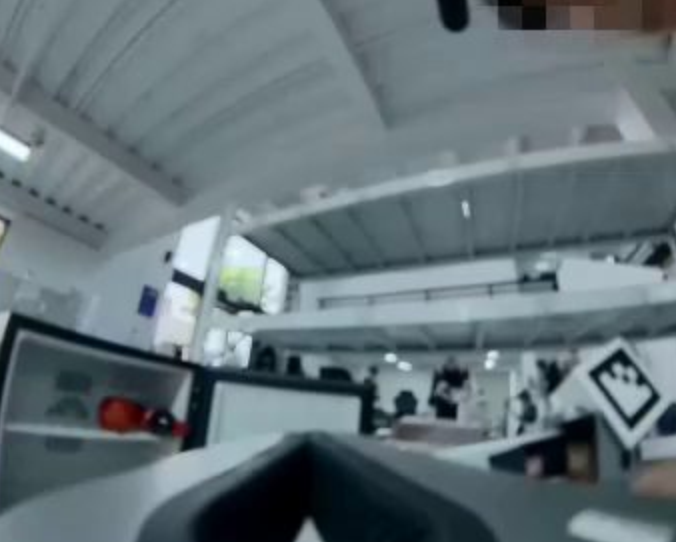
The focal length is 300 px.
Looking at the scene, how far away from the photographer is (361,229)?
1217mm

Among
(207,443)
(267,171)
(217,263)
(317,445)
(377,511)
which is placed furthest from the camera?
(267,171)

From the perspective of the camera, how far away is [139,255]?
12.705ft

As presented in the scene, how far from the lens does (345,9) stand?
1217mm

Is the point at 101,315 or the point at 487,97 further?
the point at 101,315

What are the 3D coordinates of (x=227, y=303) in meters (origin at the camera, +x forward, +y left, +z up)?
(5.134, 1.980, -0.571)

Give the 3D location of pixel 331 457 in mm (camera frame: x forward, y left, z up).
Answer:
(94, 1, -64)

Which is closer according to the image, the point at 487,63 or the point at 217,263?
the point at 217,263

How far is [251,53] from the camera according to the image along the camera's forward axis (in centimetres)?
144.9

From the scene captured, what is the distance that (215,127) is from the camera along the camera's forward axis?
195.3cm

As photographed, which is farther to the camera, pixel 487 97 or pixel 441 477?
pixel 487 97

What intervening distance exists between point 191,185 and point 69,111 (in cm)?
121.7

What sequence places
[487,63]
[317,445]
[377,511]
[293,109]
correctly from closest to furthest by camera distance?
[377,511] < [317,445] < [487,63] < [293,109]

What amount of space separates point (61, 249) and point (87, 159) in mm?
1537

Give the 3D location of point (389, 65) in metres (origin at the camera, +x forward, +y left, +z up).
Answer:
(1.511, -0.304, 1.146)

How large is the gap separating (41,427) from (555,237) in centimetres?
167.7

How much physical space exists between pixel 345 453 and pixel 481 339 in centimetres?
107.2

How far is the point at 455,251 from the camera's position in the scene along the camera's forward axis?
1.351 m

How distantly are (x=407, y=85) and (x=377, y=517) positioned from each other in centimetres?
198.0

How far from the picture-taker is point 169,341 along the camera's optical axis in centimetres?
423.6

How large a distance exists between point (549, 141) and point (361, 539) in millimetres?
2164

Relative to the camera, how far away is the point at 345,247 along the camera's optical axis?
1.384 meters

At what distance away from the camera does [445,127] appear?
5.539 ft
